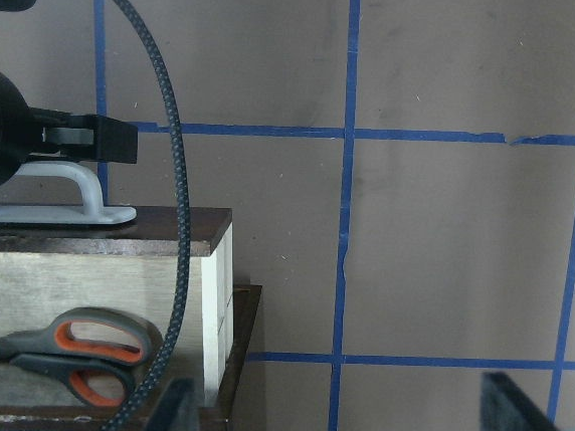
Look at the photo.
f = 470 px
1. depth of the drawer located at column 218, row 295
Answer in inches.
12.3
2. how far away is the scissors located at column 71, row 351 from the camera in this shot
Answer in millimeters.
330
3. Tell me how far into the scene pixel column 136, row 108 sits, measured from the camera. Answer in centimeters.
46.2
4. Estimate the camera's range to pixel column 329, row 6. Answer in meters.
0.439
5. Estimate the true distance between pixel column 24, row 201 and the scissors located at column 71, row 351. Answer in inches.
8.7
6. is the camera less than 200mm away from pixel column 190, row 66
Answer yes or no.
No
